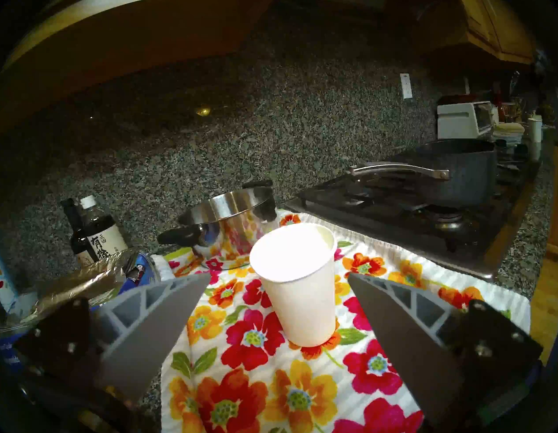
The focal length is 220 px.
The dark pot @ (460, 172) and the spot at pixel (345, 368) sit about 329 millimeters from each other.
In the real scene, the spot at pixel (213, 380) and the spot at pixel (377, 157) are separated by 920 millimeters, point to point.
The distance from the spot at pixel (296, 27) to the spot at pixel (329, 75) is 189 millimeters.
Of the dark pot @ (460, 172) and the spot at pixel (345, 368), the one farther from the camera is the dark pot @ (460, 172).
From the camera's viewpoint, the closer of the spot at pixel (377, 157) and the spot at pixel (213, 380) is the spot at pixel (213, 380).
In this image, the depth of the spot at pixel (122, 264) is roughly 282 millimeters.
Of the spot at pixel (350, 381) and the spot at pixel (296, 27), the one nearer the lens is the spot at pixel (350, 381).
